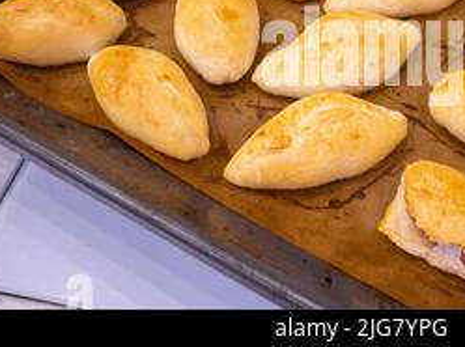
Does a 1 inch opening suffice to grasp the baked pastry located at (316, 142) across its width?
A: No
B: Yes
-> A
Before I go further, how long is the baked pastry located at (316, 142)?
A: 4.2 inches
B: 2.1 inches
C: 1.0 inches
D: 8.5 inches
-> A
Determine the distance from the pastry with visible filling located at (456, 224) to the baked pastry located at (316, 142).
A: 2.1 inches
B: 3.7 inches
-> B
